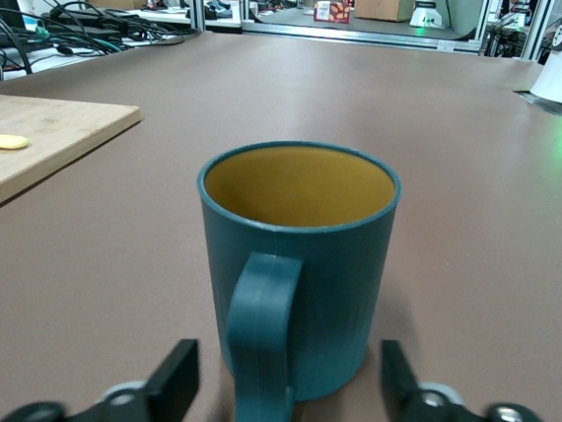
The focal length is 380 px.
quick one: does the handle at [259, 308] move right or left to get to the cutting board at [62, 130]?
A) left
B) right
A

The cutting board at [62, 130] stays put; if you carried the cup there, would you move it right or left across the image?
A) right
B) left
B

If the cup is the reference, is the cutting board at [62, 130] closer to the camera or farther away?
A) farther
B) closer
A

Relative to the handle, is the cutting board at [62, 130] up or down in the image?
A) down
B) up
B

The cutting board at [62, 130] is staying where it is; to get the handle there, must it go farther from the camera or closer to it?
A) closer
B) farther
B

